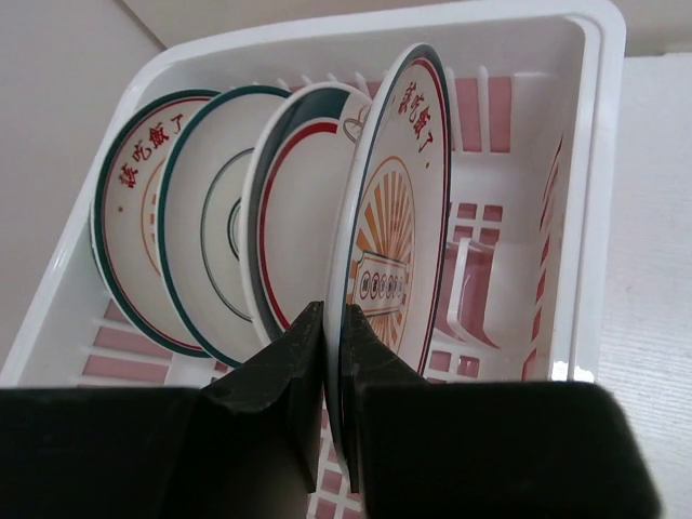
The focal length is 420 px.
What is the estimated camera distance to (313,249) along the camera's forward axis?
0.783 ft

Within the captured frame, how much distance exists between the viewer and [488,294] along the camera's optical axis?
26.2 centimetres

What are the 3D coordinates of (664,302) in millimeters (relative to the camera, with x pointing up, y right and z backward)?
(-25, 212, -281)

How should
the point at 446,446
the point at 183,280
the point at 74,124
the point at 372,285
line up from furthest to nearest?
1. the point at 74,124
2. the point at 183,280
3. the point at 372,285
4. the point at 446,446

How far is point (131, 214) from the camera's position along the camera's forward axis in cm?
24.6

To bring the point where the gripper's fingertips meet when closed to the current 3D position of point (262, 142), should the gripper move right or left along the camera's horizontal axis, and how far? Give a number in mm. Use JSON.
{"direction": "left", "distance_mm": 33}

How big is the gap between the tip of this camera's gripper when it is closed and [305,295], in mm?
85

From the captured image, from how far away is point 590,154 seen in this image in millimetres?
182

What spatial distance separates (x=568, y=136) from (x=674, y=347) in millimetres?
169

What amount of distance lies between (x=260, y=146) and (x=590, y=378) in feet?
0.54

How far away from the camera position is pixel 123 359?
31.0cm

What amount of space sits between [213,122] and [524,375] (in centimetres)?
22.6

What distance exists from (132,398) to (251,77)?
1.020 ft

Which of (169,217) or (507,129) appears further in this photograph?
(507,129)

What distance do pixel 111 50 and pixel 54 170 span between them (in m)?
0.15

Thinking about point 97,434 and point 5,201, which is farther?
point 5,201

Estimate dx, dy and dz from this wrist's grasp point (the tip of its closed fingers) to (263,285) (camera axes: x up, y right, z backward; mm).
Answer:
(7, -35, -51)

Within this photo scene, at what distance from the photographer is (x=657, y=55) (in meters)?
0.34

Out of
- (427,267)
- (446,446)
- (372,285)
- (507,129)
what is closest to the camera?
(446,446)

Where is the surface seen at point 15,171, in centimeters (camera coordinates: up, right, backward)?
(8.9, -31.5, -39.6)

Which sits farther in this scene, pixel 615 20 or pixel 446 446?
pixel 615 20

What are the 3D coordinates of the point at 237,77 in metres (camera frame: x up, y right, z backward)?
(0.136, -0.081, -0.305)

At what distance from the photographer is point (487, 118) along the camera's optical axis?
0.942ft

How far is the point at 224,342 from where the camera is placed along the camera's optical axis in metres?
0.23

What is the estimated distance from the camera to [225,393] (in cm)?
7.3

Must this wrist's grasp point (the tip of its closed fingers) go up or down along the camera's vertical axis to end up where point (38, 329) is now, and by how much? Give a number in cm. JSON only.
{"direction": "down", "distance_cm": 2.3}

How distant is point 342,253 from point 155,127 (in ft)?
0.64
